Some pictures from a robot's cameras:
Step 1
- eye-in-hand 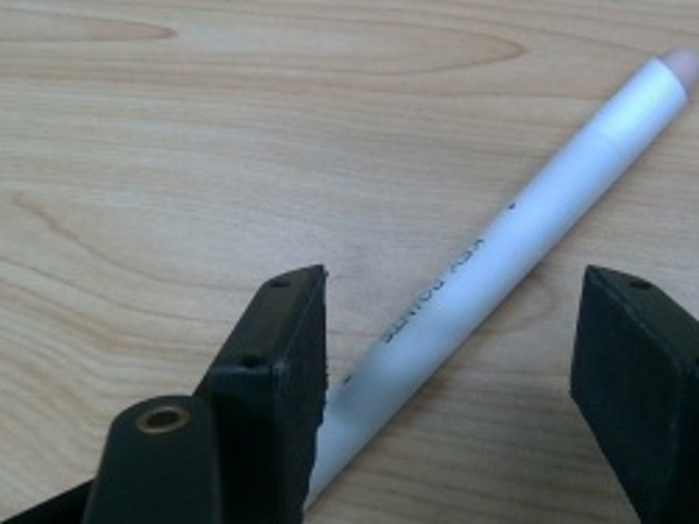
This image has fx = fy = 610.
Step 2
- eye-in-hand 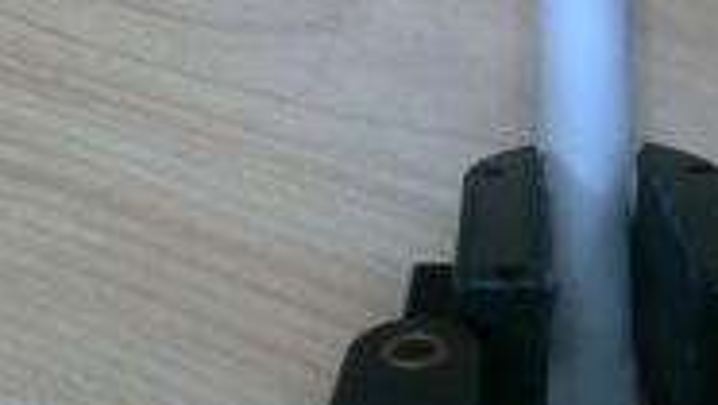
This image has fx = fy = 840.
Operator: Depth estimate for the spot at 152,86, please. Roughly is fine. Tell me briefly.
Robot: Around 13 centimeters.
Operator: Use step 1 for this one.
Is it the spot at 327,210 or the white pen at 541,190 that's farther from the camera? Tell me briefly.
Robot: The spot at 327,210 is farther.
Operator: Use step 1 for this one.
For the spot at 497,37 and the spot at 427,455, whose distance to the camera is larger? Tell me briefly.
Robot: The spot at 497,37 lies farther out.
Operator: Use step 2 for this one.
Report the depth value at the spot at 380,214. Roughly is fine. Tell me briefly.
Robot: About 12 centimeters.
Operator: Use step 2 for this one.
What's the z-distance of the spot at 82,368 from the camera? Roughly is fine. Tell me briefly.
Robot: 12 centimeters.
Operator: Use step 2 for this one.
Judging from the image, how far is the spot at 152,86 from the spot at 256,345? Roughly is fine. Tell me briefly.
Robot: My estimate is 4 centimeters.
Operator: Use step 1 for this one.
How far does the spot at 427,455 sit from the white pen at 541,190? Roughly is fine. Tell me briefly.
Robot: I'd say 6 centimeters.
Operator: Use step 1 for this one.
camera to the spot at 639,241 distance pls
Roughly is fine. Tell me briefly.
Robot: About 12 centimeters from the camera.
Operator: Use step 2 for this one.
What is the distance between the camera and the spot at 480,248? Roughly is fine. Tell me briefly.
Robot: I'd say 8 centimeters.
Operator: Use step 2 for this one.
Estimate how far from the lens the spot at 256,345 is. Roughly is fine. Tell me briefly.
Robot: About 12 centimeters from the camera.
